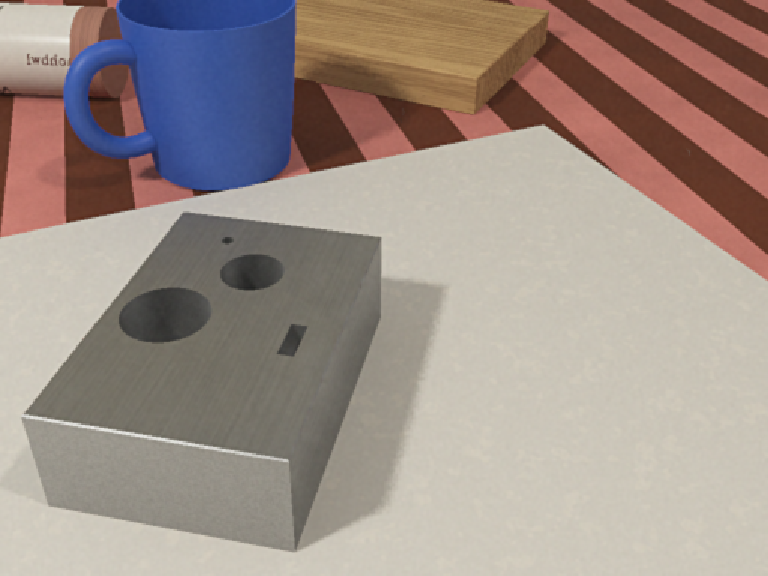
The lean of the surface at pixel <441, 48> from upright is 90°.
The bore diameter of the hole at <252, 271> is 0.8 in.
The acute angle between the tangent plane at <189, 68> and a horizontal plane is 86°.
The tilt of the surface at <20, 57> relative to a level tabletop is 80°.
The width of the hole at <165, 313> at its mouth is 1.1 in.
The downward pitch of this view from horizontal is 35°.
